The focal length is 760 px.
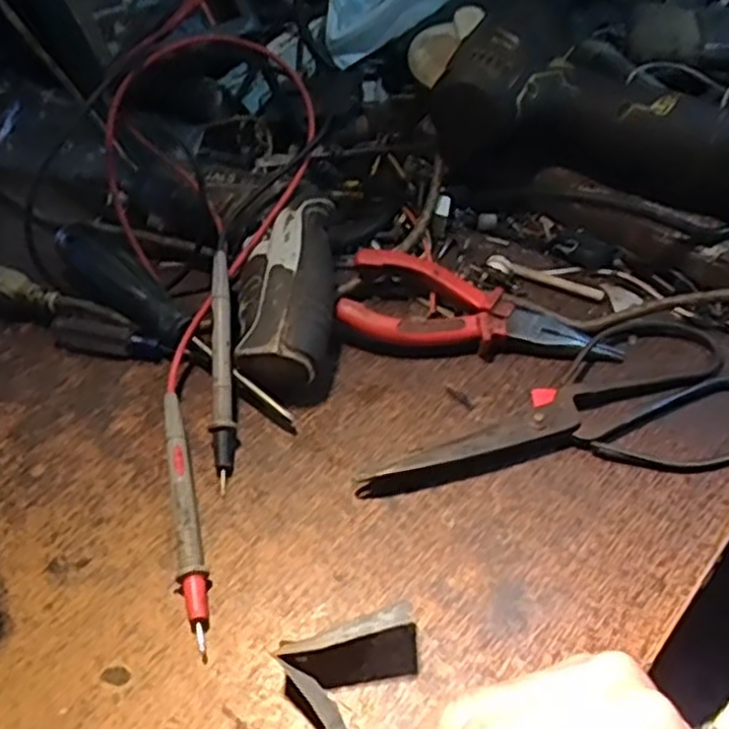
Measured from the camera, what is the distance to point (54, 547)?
33.1cm

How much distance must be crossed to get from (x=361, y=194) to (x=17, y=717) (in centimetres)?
33.2

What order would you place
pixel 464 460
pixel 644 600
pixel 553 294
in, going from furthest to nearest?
pixel 553 294, pixel 464 460, pixel 644 600

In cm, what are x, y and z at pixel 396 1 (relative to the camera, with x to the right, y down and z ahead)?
(2.3, -26.2, 55.4)

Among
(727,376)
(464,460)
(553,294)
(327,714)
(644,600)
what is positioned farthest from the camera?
(553,294)

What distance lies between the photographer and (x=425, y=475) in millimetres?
347

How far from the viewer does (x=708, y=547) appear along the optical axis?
1.083 feet

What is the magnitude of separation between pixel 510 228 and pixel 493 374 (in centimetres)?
12.3

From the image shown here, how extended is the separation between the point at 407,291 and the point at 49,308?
0.190 metres

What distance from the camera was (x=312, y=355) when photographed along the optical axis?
36.3 cm

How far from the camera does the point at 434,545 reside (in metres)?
0.332

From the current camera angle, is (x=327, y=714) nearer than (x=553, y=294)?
Yes

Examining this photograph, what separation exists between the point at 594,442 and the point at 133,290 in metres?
0.243

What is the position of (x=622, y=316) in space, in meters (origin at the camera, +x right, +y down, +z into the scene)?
(0.141, -0.026, 0.410)

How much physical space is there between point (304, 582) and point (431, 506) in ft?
0.216

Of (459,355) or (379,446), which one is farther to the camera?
(459,355)

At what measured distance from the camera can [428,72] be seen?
0.527 meters

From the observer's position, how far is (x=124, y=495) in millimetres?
348

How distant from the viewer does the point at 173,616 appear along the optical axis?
0.310m

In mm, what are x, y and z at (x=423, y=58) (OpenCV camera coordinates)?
(42, -214, 535)

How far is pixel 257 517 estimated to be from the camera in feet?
1.118

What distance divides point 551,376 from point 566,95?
0.172 metres

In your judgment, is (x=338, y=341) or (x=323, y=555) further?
(x=338, y=341)
